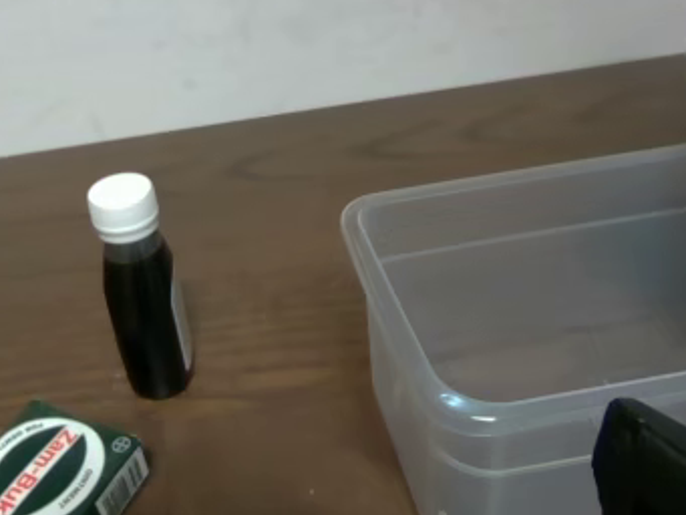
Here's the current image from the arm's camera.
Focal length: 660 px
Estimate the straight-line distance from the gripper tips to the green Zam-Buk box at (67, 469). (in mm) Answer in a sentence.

The distance from the fingertips to the green Zam-Buk box at (67, 469) is 218 mm.

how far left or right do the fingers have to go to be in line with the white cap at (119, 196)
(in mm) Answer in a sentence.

The sideways correction needed to align the end effector with the white cap at (119, 196) is 68 mm left.

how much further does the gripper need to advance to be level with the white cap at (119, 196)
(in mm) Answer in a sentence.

Along the tool axis, the white cap at (119, 196) sits beyond the tool tip by 199 mm.

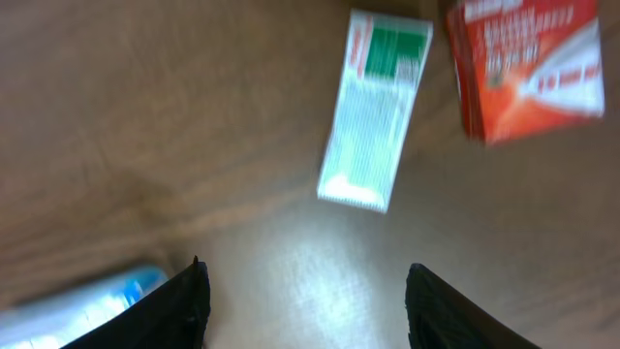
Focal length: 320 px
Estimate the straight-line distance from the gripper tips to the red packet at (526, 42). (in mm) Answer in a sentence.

The distance from the fingertips to the red packet at (526, 42) is 185 mm.

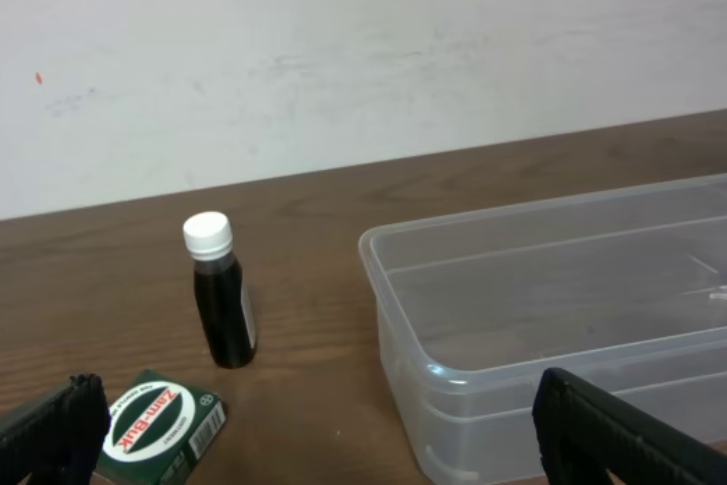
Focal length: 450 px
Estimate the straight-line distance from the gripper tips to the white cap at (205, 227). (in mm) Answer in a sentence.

The distance from the fingertips to the white cap at (205, 227) is 217 mm.

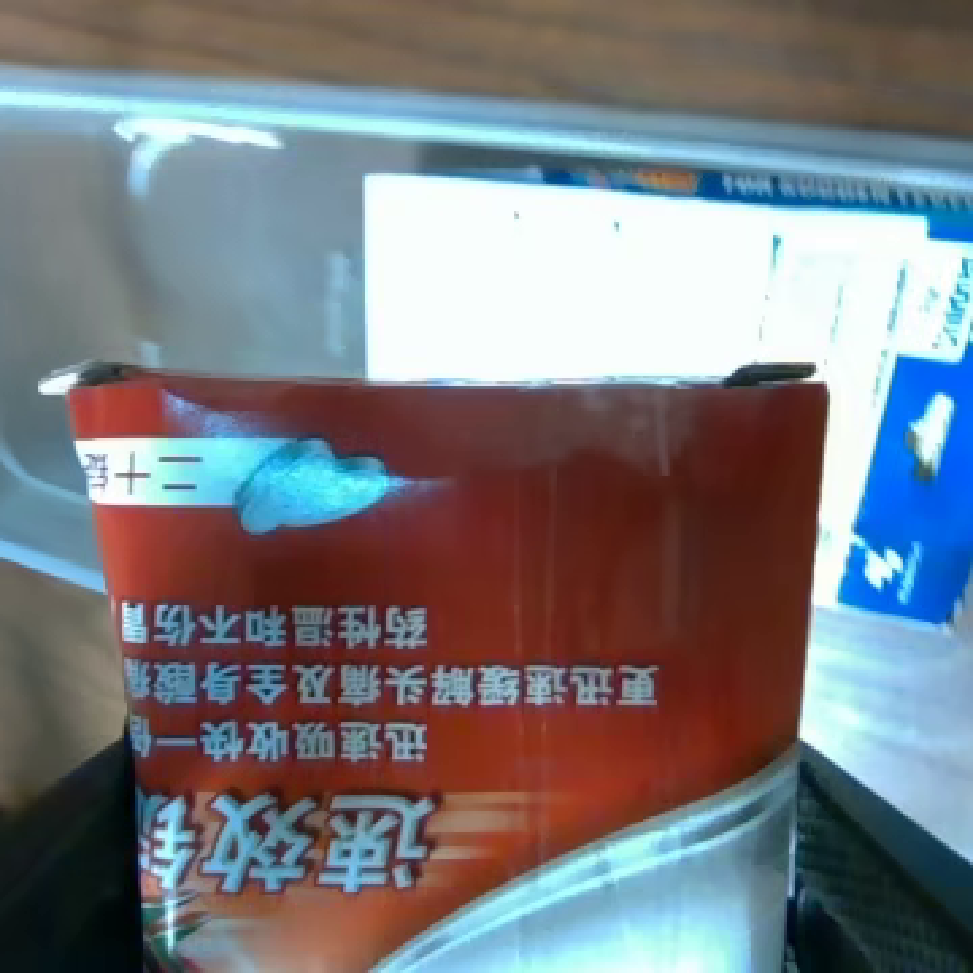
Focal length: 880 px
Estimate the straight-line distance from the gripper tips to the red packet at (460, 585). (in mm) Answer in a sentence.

The distance from the fingertips to the red packet at (460, 585) is 34 mm.

